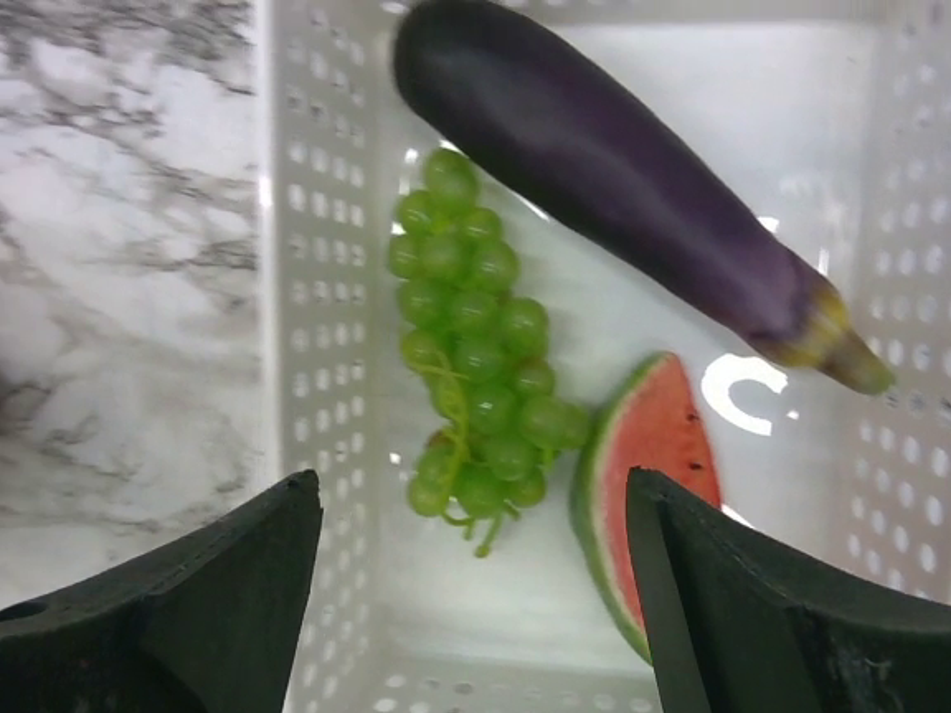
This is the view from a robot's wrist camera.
Q1. Could you check whether the watermelon slice is right or left of the gripper in this image? Answer in JSON.
A1. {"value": "right"}

Q2. To bring the watermelon slice to the white basket seen at (856,119), should the robot move it toward the left or the right side of the image? Answer in JSON.
A2. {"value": "right"}

Q3. If the gripper kept going straight, would its path pass within 0.58 inches of the purple eggplant? Answer in JSON.
A3. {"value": false}

